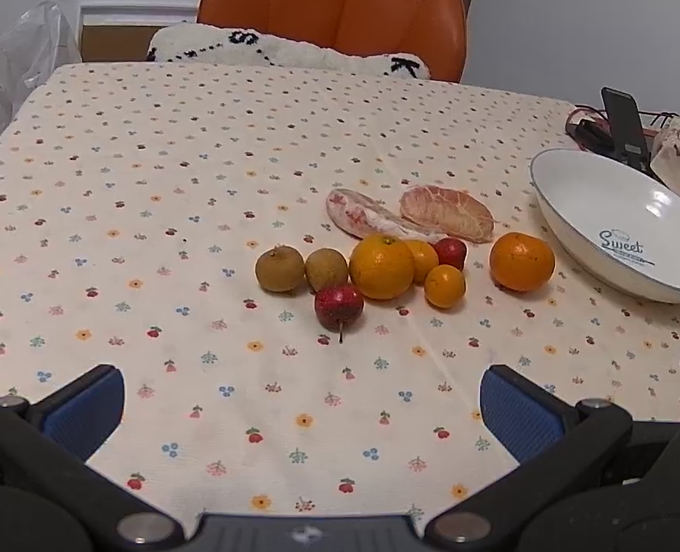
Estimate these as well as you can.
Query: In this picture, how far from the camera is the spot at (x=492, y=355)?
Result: roughly 300 millimetres
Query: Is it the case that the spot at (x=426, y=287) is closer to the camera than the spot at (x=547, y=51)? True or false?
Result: true
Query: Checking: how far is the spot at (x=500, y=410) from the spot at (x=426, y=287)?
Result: roughly 193 millimetres
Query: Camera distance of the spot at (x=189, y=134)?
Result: roughly 433 millimetres
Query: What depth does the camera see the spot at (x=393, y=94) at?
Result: roughly 601 millimetres
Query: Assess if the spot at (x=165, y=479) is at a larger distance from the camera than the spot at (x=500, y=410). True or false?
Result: true
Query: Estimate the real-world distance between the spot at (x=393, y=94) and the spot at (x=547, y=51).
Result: roughly 1087 millimetres
